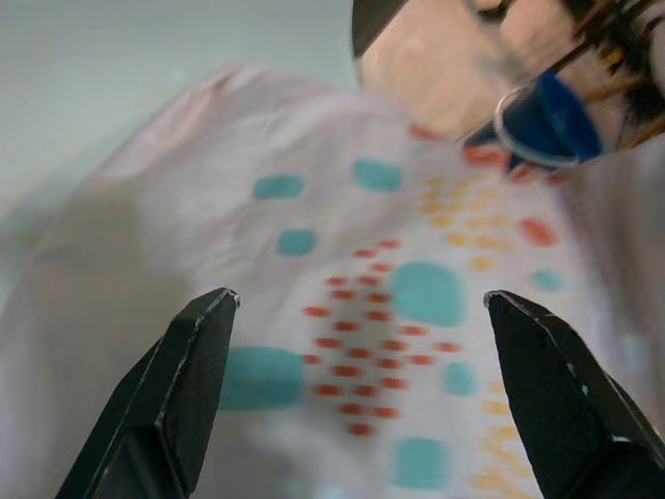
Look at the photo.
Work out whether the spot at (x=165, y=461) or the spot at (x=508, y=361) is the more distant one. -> the spot at (x=508, y=361)
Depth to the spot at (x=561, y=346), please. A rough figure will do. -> 8 centimeters
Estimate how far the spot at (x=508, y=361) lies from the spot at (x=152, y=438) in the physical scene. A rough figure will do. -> 8 centimeters
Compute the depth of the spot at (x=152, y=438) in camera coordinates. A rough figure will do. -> 7 centimeters
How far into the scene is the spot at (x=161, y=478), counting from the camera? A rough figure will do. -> 7 centimeters
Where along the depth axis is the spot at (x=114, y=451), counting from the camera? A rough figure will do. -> 7 centimeters
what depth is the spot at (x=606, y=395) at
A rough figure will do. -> 7 centimeters
